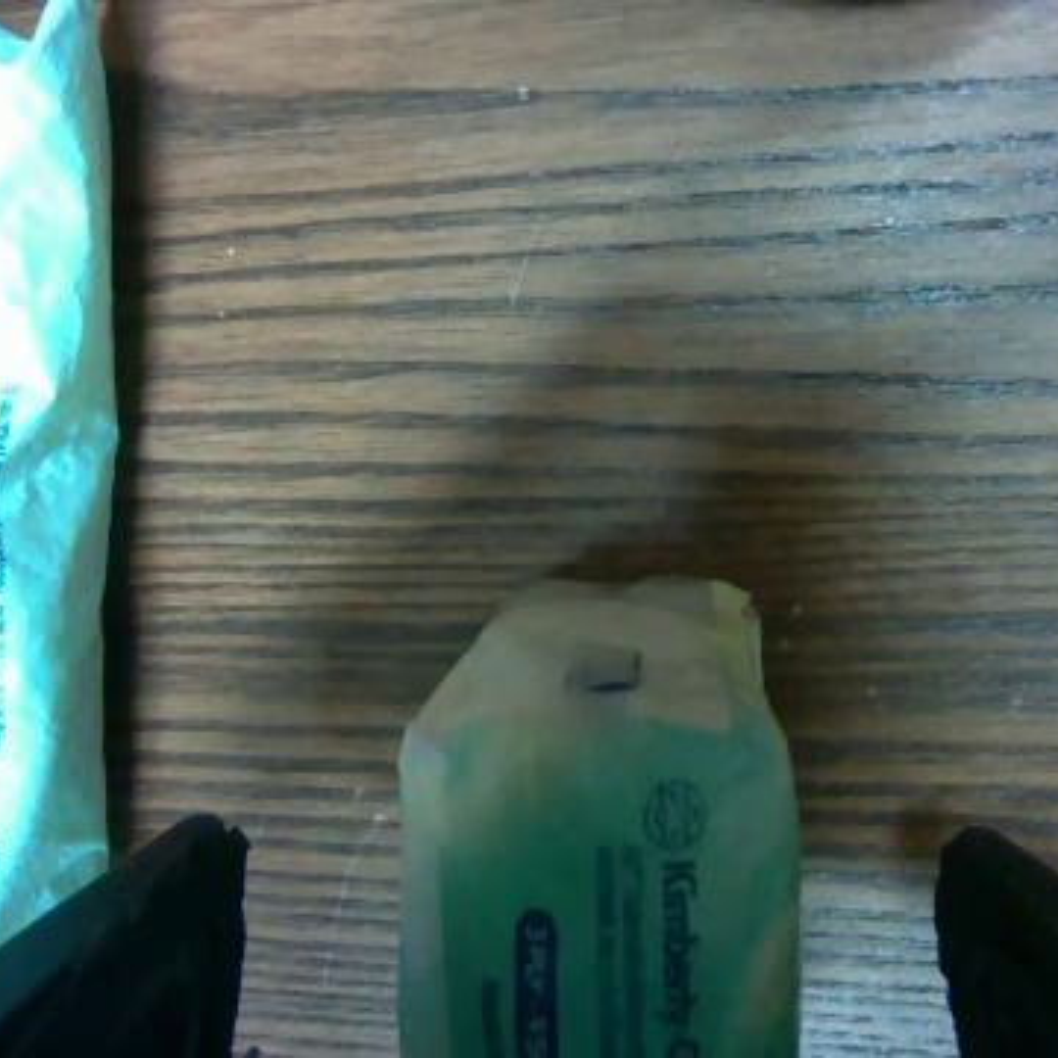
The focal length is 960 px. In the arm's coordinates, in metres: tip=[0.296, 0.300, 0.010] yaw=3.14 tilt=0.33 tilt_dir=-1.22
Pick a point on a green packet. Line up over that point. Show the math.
Green packet: pixel (601, 812)
Where the gripper would land: (631, 804)
Offset right in the image ≈ 0.004 m
Offset up in the image ≈ 0.021 m
Image right, in the arm's axes = (cos(yaw), sin(yaw)) = (cos(3.14), sin(3.14)) = (-1.000, 0.002)
Image up, in the arm's axes = (-sin(yaw), cos(yaw)) = (-0.002, -1.000)
Move = offset right · image right + offset up · image up = 0.004 · (-1.000, 0.002) + 0.021 · (-0.002, -1.000) = (-0.004, -0.021) m
Target = tip + move = (0.296, 0.300) + (-0.004, -0.021) = (0.292, 0.279) m
Length of the move = √((-0.004)² + (-0.021)²) = 0.021 m
Lined up before the move (within 0.02 m)? 0.021 ≥ 0.02, so no
